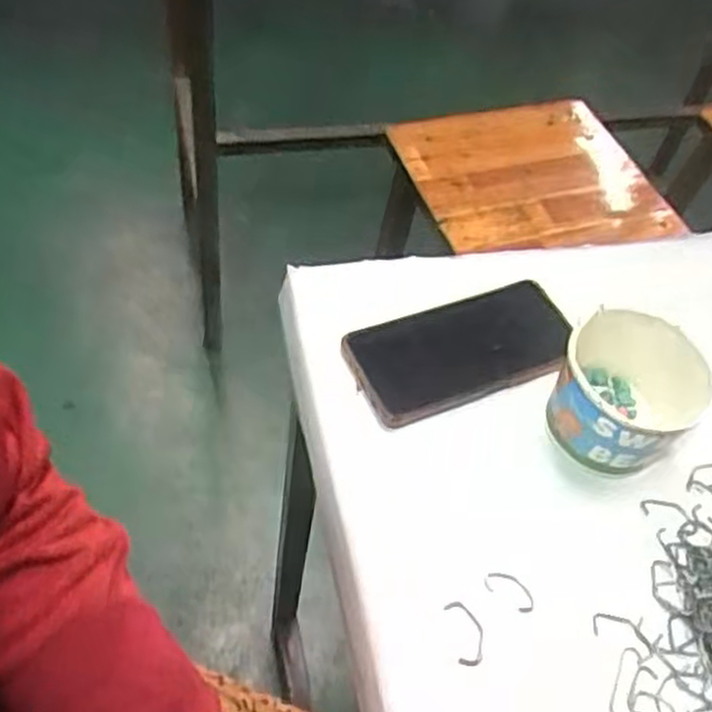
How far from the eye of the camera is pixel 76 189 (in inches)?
63.44

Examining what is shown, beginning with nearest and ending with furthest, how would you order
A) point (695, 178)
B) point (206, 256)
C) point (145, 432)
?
point (695, 178), point (145, 432), point (206, 256)

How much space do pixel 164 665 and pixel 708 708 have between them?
0.31m

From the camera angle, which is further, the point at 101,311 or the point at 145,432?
the point at 101,311

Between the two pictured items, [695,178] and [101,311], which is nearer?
[695,178]

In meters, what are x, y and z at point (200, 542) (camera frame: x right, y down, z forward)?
(-0.251, 0.302, 1.268)

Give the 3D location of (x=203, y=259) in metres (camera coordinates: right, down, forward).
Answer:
(-0.286, -0.181, 1.485)

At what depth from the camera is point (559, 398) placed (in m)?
0.51

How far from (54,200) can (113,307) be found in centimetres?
26.2

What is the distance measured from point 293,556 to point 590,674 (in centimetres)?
62.4

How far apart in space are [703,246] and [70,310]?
131.8cm

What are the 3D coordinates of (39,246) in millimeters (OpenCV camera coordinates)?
(-658, -227, 1650)

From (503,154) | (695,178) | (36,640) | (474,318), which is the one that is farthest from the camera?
(695,178)

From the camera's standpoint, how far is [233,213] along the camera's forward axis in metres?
1.48

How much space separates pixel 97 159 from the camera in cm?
158.0

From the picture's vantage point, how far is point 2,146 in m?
1.66

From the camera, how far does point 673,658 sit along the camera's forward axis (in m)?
0.45

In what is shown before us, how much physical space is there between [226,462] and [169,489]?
191mm

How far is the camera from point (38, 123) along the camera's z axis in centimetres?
161.7

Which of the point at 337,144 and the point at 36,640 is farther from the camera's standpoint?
the point at 337,144

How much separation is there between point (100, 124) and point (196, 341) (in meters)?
0.47

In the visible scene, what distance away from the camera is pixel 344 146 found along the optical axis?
1.38m

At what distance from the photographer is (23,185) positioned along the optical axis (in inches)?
65.17
